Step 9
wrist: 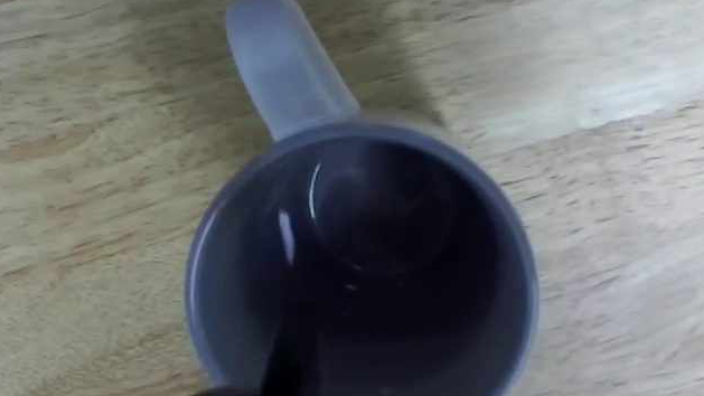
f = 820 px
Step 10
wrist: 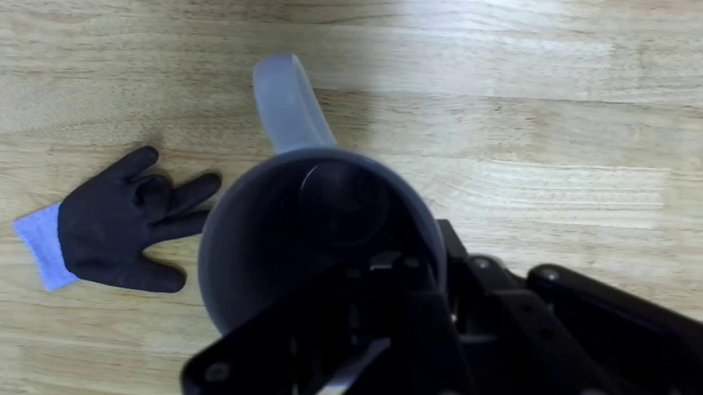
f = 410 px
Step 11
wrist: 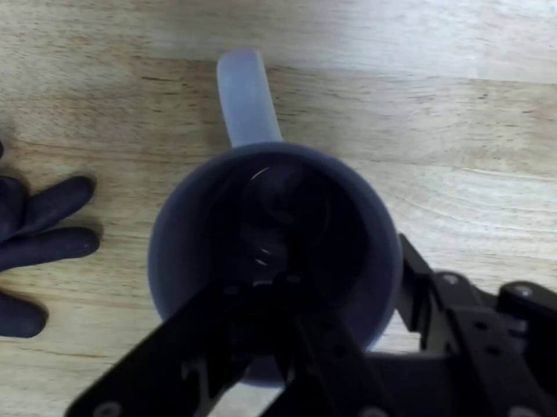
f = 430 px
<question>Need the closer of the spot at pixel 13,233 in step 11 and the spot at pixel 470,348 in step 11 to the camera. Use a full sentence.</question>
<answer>The spot at pixel 470,348 in step 11 is nearer the lens.</answer>
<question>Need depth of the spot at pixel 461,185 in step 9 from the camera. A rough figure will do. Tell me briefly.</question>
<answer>It's about 0.30 m away.</answer>
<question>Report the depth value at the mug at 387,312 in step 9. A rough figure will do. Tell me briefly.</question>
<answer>Roughly 0.29 m from the viewpoint.</answer>
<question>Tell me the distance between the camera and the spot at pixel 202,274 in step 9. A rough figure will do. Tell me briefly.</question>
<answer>About 0.20 m.</answer>
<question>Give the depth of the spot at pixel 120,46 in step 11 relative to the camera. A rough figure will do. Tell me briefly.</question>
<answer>Around 0.25 m.</answer>
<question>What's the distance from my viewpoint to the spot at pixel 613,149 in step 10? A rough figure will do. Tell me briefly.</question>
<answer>About 0.34 m.</answer>
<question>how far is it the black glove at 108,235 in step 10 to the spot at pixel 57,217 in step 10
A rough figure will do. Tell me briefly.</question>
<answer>Estimated: 0.06 m.</answer>
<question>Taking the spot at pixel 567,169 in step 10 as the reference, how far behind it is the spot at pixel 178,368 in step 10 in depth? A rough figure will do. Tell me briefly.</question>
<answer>The gap is 0.05 m.</answer>
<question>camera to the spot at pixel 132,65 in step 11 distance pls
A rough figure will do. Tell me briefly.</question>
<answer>0.26 m from the camera.</answer>
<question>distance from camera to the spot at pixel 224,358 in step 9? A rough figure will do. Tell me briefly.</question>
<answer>About 0.20 m from the camera.</answer>
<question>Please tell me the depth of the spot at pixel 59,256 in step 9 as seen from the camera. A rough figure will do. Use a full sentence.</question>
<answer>The spot at pixel 59,256 in step 9 sits about 0.33 m away.</answer>
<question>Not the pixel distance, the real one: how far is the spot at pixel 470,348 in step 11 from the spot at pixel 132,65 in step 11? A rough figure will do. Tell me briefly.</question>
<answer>About 0.24 m apart.</answer>
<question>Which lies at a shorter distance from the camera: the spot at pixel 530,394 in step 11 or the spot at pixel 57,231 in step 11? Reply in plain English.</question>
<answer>The spot at pixel 530,394 in step 11, by the look of it.</answer>
